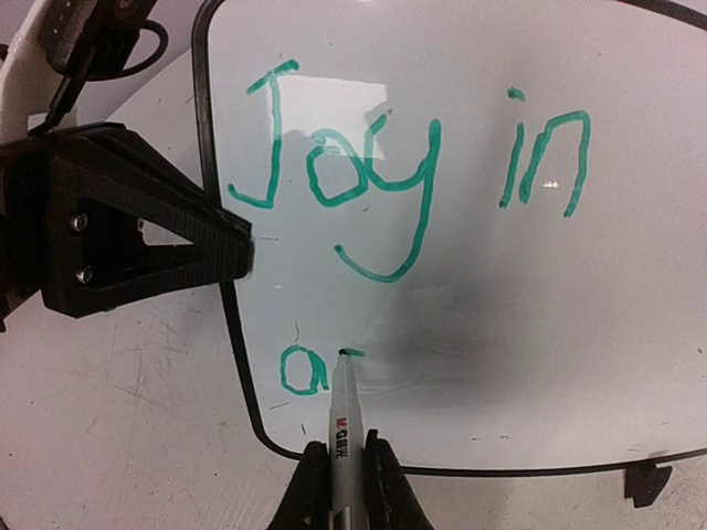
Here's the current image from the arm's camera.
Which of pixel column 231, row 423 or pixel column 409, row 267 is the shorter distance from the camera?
pixel column 409, row 267
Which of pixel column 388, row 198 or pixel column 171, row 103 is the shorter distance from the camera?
pixel column 388, row 198
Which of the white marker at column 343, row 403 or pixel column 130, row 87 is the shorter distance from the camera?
the white marker at column 343, row 403
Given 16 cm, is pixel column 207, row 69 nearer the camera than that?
yes
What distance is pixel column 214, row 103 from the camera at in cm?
11 cm
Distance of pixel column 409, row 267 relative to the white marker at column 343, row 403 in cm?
5 cm
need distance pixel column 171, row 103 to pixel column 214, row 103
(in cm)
45 cm
